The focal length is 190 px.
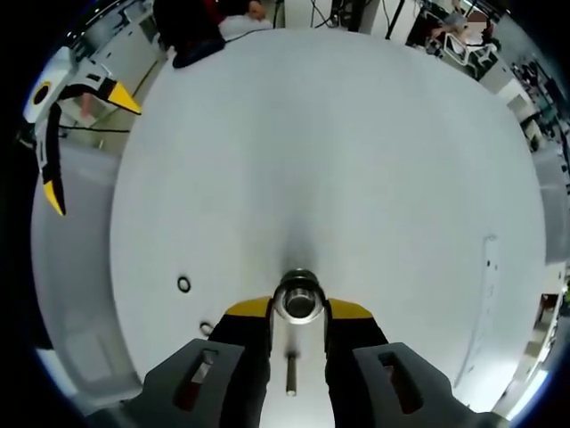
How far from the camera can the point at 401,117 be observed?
196 millimetres

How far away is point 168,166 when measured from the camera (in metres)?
0.194

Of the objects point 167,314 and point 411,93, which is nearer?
point 167,314

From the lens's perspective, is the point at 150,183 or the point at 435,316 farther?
the point at 150,183

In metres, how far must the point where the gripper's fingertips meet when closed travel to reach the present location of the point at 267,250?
0.065

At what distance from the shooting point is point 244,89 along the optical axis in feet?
0.683

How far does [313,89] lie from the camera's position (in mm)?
204

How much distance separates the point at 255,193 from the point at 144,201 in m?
0.152

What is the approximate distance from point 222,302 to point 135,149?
0.258m

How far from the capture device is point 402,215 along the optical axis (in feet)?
0.580

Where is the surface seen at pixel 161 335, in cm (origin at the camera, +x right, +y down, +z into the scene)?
(-16.4, 14.9, 16.2)

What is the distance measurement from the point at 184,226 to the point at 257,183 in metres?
0.093

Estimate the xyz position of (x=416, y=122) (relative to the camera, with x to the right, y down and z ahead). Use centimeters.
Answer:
(17.2, -13.2, 19.5)

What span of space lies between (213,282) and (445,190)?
0.959 ft

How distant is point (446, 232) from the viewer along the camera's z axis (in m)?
0.171

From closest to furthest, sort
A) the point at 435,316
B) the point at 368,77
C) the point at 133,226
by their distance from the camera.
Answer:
the point at 435,316, the point at 133,226, the point at 368,77

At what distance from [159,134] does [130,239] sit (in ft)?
0.500

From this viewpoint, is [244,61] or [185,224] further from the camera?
[244,61]

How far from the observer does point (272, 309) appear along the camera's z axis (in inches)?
3.52

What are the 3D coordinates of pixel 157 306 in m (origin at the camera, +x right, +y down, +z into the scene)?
(-0.163, 0.107, 0.168)

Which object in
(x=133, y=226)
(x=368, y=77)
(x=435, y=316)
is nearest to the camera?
(x=435, y=316)

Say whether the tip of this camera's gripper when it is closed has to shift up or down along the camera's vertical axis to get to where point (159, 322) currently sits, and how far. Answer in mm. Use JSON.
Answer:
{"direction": "down", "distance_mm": 67}

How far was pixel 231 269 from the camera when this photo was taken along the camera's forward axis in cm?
17.4

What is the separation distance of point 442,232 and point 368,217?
10.4 centimetres

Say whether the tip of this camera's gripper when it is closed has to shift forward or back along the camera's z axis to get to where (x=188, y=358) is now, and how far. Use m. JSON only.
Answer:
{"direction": "back", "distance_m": 0.081}

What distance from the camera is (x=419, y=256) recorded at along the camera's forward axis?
169 millimetres

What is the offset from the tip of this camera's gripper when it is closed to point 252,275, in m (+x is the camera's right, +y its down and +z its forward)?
(-0.041, -0.006, 0.047)
